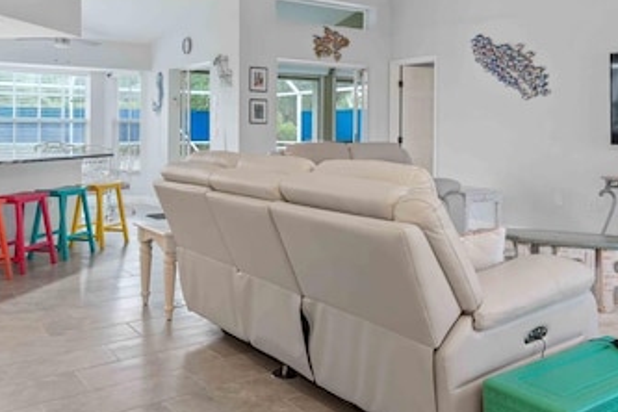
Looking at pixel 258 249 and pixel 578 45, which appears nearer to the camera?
pixel 258 249

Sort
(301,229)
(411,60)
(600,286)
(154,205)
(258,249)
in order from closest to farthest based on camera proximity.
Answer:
(301,229)
(258,249)
(600,286)
(411,60)
(154,205)

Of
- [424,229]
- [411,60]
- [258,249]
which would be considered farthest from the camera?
[411,60]

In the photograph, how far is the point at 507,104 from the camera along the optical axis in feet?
22.8

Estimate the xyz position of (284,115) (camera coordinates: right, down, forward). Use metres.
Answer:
(-0.32, -1.30, 9.31)

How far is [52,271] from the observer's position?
5727 mm

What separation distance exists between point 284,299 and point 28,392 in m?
1.22

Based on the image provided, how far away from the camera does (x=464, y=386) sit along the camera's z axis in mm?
2184

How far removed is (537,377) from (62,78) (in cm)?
1010

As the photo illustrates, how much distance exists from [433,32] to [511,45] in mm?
1311

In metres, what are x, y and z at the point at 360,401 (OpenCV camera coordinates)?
(0.21, 0.75, 2.61)

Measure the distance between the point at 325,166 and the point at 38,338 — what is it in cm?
218

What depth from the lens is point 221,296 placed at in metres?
3.63

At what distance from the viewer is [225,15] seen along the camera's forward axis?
25.1 ft

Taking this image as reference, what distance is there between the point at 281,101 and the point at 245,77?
1.84 m

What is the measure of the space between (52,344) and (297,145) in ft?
12.4

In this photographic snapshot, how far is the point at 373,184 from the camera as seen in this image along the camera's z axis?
7.64ft

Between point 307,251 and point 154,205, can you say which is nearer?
point 307,251

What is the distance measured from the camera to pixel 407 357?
2.31 m

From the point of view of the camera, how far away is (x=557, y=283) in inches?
95.4

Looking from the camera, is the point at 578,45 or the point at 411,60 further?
the point at 411,60

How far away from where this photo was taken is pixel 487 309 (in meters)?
2.20

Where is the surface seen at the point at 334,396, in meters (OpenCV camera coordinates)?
(0.13, 0.84, 3.01)
